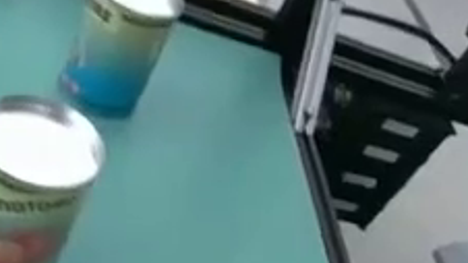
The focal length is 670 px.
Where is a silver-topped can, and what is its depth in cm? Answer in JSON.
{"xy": [133, 5], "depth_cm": 47.8}
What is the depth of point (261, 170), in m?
0.570
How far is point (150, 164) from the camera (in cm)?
51.8
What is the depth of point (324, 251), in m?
0.533
